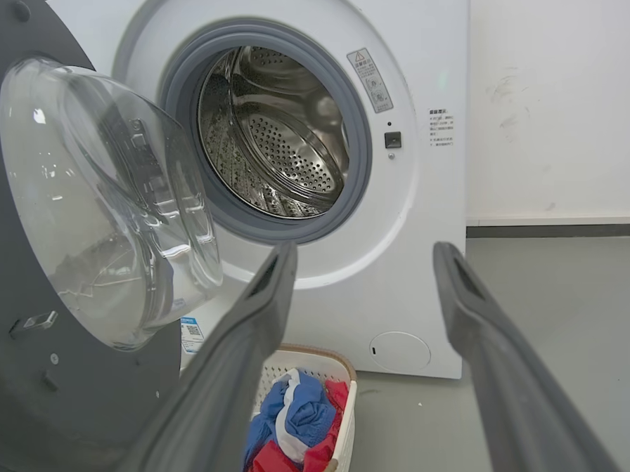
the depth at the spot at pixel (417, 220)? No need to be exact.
Roughly 49 cm.

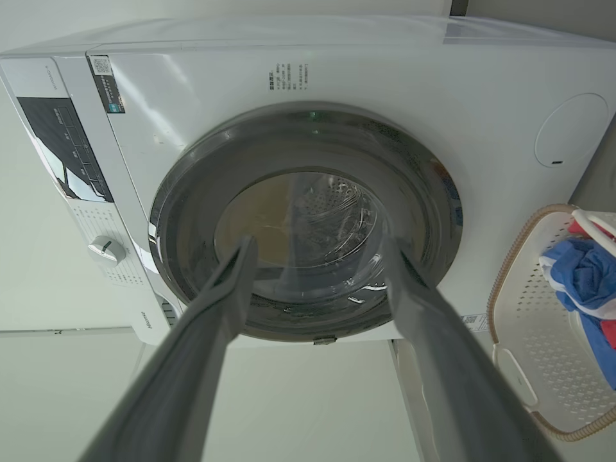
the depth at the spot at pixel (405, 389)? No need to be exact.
Roughly 134 cm.

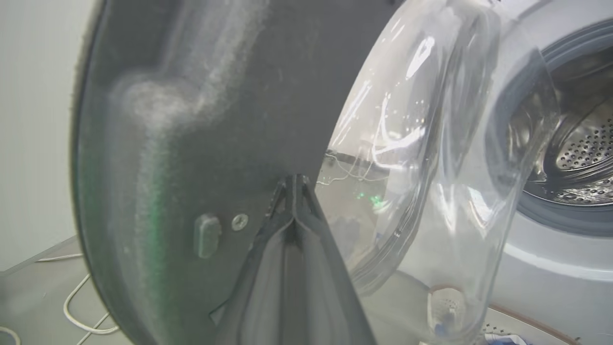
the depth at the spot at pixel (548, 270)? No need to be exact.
Roughly 41 cm.

